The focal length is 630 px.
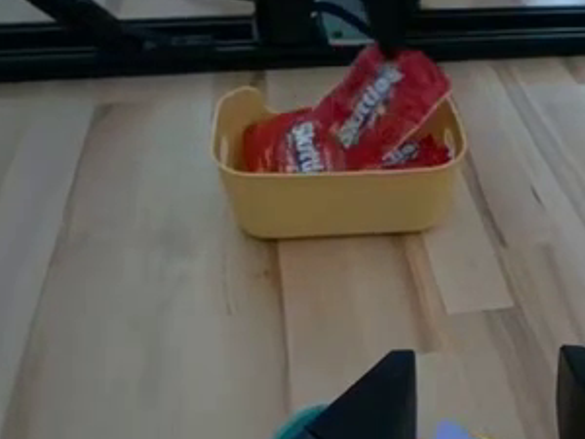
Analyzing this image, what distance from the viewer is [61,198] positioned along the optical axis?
463 millimetres

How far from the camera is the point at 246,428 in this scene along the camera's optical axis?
0.313 m

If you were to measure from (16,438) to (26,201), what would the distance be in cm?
18.6

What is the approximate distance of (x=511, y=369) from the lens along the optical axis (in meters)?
0.323

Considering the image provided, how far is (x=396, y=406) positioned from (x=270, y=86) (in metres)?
0.508

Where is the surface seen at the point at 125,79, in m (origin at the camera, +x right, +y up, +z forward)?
(-0.139, 0.119, 0.587)

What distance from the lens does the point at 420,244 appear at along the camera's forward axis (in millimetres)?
402

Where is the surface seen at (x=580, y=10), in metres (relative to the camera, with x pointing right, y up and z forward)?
(0.294, 0.216, 0.624)

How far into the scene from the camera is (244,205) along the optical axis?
393mm

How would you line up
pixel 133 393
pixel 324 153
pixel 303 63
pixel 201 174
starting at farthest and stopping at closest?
pixel 303 63, pixel 201 174, pixel 324 153, pixel 133 393

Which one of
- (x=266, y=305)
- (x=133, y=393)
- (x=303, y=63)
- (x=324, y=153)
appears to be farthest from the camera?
(x=303, y=63)

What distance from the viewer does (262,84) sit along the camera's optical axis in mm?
571

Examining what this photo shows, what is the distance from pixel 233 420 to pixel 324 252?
0.127 meters

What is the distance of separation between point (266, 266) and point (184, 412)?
0.353 feet

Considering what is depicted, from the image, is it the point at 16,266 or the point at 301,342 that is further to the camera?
the point at 16,266

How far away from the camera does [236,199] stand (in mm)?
392

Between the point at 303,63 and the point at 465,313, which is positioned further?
the point at 303,63

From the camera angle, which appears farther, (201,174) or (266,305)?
(201,174)

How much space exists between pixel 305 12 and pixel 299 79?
0.183ft

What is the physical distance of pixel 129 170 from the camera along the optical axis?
1.583 feet

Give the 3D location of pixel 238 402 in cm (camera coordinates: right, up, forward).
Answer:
(-2.6, -9.3, 32.4)

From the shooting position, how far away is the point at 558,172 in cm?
45.1

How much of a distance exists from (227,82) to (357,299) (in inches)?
10.90
